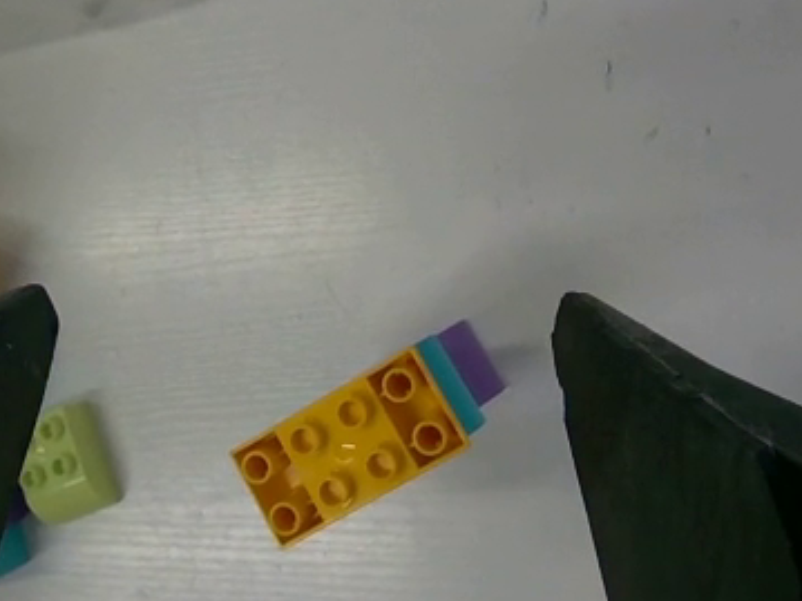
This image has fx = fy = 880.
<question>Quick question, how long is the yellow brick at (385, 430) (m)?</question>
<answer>About 0.061 m.</answer>
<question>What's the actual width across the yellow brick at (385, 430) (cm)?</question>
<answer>roughly 3.0 cm</answer>
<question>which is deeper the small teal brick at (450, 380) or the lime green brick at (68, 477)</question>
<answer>The lime green brick is more distant.</answer>
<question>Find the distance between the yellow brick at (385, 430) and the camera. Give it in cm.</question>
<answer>Approximately 24.2 cm.</answer>
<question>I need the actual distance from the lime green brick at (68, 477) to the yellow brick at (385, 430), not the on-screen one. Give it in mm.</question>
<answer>I'd say 187 mm.</answer>
